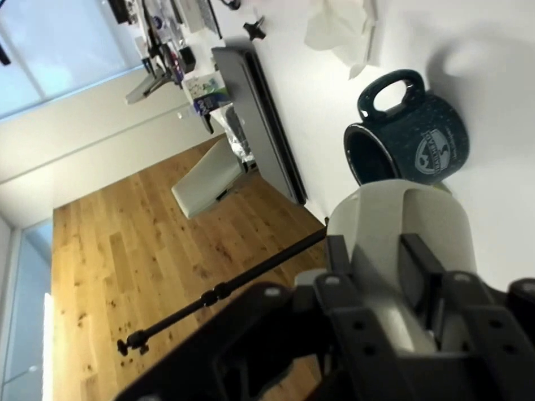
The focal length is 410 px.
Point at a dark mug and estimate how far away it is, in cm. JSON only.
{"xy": [407, 143], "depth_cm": 39.8}
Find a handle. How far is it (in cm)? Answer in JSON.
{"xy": [407, 75], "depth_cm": 41.5}
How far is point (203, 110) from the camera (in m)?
1.150
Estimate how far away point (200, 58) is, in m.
1.375
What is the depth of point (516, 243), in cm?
44.1
